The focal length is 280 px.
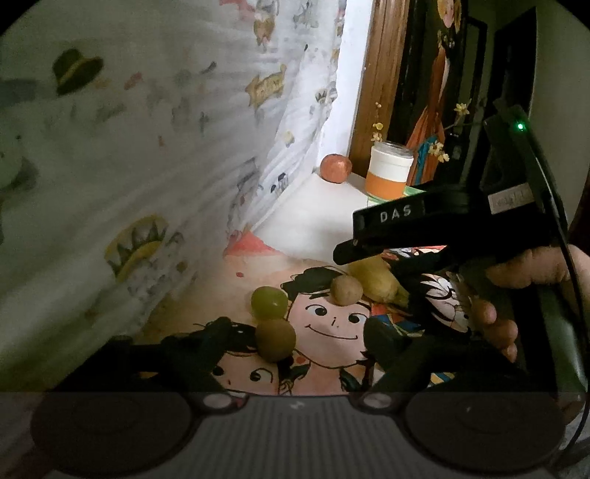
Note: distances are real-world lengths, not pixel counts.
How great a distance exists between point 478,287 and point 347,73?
21.01 inches

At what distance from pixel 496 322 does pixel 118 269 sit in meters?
0.20

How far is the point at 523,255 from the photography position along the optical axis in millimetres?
115

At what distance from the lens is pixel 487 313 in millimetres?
132

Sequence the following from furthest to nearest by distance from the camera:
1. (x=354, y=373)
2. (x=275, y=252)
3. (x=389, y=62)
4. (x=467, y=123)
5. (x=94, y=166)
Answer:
1. (x=467, y=123)
2. (x=389, y=62)
3. (x=275, y=252)
4. (x=354, y=373)
5. (x=94, y=166)

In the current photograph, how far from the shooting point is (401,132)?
765 millimetres

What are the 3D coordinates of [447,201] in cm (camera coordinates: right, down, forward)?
(8.3, -2.9, 13.3)

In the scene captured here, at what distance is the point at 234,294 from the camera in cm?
21.2

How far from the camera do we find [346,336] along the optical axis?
0.20m

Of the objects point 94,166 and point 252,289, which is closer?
point 94,166

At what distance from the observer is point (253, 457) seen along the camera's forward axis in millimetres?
41

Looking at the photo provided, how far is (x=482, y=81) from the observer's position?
63.09 inches

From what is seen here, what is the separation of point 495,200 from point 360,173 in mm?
492

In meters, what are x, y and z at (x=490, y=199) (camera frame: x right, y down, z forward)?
(0.108, -0.031, 0.123)

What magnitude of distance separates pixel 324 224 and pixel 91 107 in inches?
12.73

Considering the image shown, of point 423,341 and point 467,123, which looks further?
point 467,123

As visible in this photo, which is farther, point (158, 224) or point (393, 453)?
point (158, 224)

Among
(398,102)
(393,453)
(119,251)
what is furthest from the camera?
(398,102)

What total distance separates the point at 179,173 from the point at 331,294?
0.16 metres

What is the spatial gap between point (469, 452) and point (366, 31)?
26.08 inches

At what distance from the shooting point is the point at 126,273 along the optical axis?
0.307ft

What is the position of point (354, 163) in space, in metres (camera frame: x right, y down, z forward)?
(0.127, -0.206, 0.579)

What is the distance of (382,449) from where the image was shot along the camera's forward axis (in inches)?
1.65
